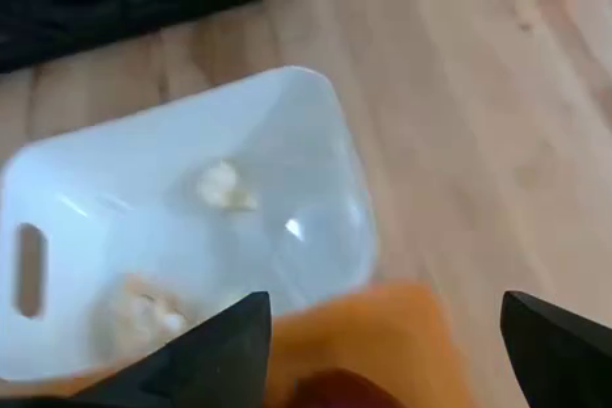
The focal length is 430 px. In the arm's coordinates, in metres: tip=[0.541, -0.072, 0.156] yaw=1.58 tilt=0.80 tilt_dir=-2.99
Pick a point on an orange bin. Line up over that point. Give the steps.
Orange bin: at (374, 333)
Spot straight below the gripper: (412, 380)
Error right in the picture ≈ -0.019 m
Error up in the picture ≈ 0.020 m
Picture right, in the arm's axes = (cos(yaw), sin(yaw)) = (cos(1.58), sin(1.58)) = (-0.009, 1.000)
Picture up, in the arm's axes = (-sin(yaw), cos(yaw)) = (-1.000, -0.009)
Move = error right * picture right + error up * picture up = -0.019 * (-0.009, 1.000) + 0.020 * (-1.000, -0.009) = (-0.020, -0.019) m
Target = tip + move = (0.541, -0.072) + (-0.020, -0.019) = (0.521, -0.091) m
Distance to move = sqrt((-0.020)^2 + (-0.019)^2) = 0.028 m
Already lined up (within 0.02 m)? 0.028 >= 0.02, so no
